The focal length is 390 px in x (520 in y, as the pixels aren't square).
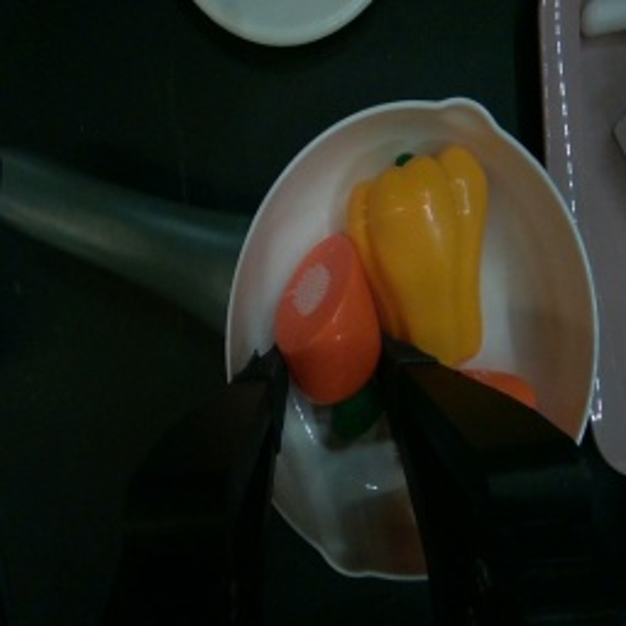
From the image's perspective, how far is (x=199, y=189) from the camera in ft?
0.51

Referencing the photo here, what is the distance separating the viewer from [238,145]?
0.498 feet

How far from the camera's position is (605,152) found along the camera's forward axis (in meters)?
0.14

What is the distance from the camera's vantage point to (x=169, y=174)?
156mm

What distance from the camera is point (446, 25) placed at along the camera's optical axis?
0.14m

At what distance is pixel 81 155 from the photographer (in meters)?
0.16

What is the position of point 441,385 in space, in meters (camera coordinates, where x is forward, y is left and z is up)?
(0.102, -0.034, -0.015)

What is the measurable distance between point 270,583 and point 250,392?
95 mm

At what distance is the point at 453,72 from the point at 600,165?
60mm

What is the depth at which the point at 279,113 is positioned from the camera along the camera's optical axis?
150 millimetres

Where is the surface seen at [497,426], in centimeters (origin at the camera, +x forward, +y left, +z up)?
(8.2, -3.9, -1.8)

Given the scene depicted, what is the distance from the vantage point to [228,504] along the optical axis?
71 millimetres

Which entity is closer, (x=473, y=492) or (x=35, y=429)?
(x=473, y=492)

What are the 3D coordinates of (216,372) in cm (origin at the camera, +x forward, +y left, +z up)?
(16.1, 4.1, -1.9)

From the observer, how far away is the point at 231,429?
0.09 m

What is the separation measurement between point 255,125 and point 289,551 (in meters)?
0.13

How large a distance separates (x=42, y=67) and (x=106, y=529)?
14.8 cm

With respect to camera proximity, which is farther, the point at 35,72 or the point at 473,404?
the point at 35,72

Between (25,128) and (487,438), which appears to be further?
(25,128)

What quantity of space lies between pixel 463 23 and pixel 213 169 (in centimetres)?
10.5
